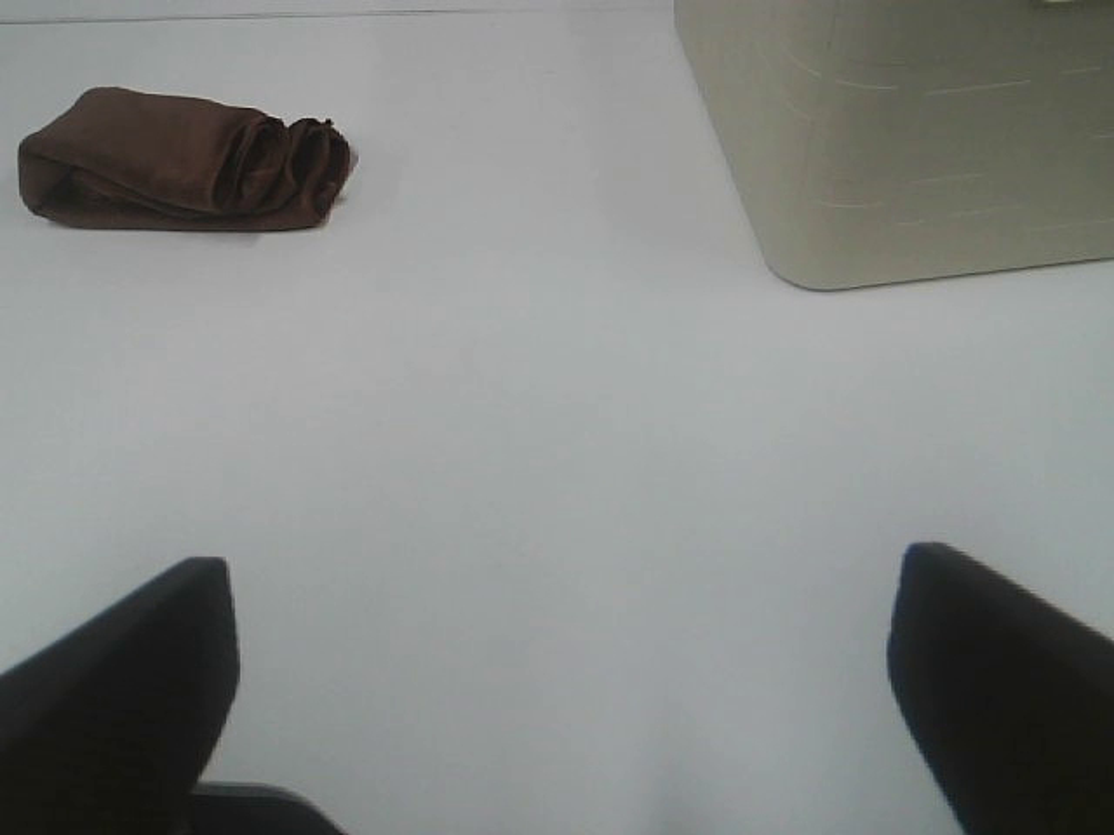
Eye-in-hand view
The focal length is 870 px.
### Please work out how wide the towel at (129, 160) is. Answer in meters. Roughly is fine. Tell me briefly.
0.08 metres

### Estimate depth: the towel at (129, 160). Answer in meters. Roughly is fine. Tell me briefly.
0.51 metres from the camera.

